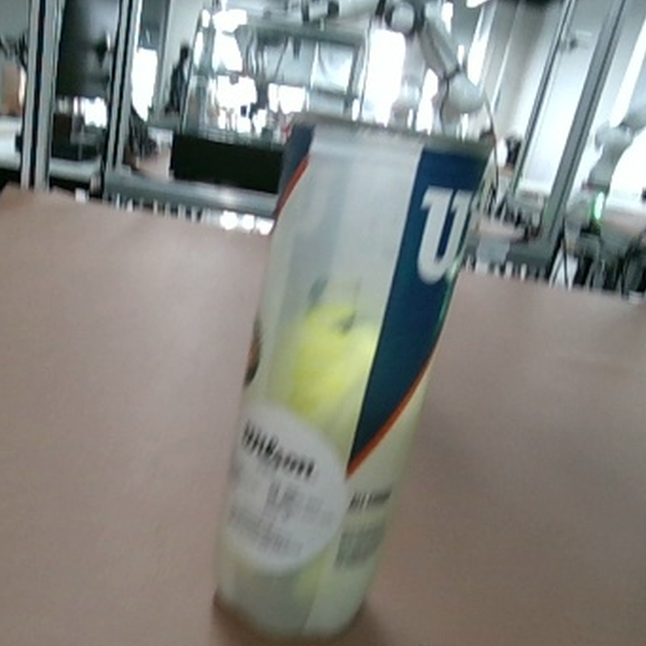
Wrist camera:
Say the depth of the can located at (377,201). 24.6 cm
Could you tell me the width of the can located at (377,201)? 6.7 cm
